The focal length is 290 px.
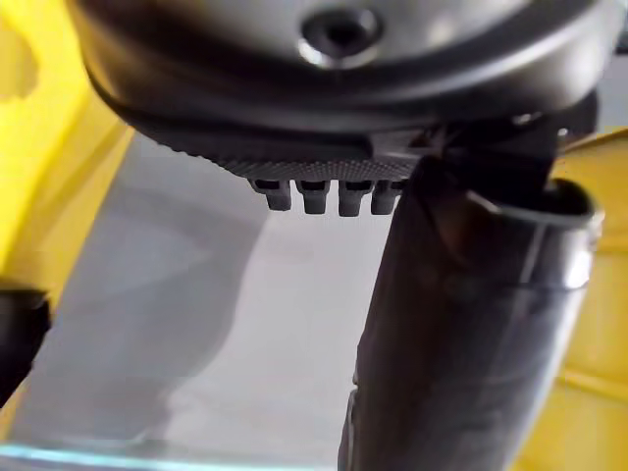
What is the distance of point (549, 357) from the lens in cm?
5.0

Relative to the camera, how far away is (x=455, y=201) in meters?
0.05

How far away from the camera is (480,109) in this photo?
51 mm

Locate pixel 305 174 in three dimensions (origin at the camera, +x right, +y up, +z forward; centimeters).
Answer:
(-0.6, 2.3, 8.6)

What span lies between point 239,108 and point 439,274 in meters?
0.04

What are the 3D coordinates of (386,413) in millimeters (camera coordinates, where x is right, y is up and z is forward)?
(13, -35, 65)

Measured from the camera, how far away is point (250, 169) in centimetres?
8.3

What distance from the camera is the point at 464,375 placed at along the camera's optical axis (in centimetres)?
5.2

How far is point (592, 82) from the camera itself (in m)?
0.05

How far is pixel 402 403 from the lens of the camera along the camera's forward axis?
60mm

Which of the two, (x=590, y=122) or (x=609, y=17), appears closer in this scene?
(x=609, y=17)

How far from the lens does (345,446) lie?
8.8 centimetres

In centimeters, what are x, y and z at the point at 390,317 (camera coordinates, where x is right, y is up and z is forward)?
(1.3, -1.4, 6.2)

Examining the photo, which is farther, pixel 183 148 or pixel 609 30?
pixel 183 148

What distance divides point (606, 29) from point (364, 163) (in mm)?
46

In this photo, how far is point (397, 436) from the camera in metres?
0.06

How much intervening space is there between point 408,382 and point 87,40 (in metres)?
0.08

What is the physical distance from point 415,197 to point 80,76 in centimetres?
41.0

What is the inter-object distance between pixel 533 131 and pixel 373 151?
30 mm

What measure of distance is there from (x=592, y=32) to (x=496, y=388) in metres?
0.06
